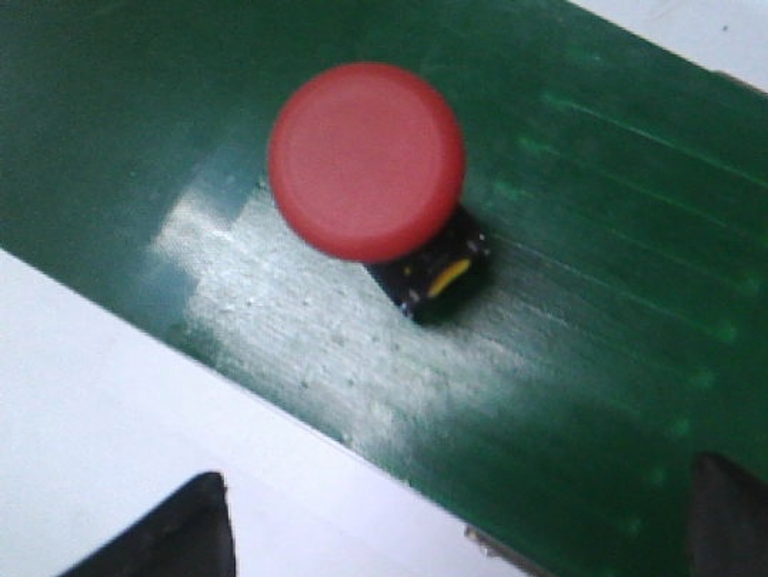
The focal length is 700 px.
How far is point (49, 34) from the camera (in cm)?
22.4
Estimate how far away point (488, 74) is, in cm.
21.2
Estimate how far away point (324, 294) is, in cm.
20.7
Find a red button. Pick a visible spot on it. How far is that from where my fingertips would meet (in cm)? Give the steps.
Where the fingertips would meet: at (470, 519), depth ≈ 11.7 cm
Red button: at (366, 143), depth ≈ 14.2 cm
Forward = object depth − fingertip depth = 14.2 − 11.7 = 2.5 cm
Right of the fingertips ≈ -2.0 cm
Down from the fingertips ≈ -6.9 cm
Straight-line distance = √(forward² + right² + down²) = √(2.5² + (-2.0)² + (-6.9)²) = 7.6 cm
